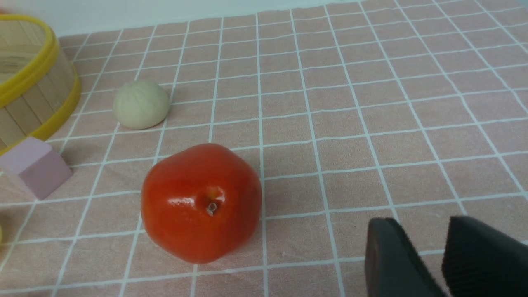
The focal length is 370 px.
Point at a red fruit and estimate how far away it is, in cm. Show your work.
Pixel: (201, 202)
Opposite edges: (146, 231), (257, 176)
Apparent size = √((257 - 146)² + (231 - 176)²) = 124 px
Real size ≈ 7.8 cm
Depth = focal length · real size / apparent size = 370 · 7.8 / 124 = 23.3 cm
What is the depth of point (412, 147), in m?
0.330
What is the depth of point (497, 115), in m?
0.351
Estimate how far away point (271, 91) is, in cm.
40.6
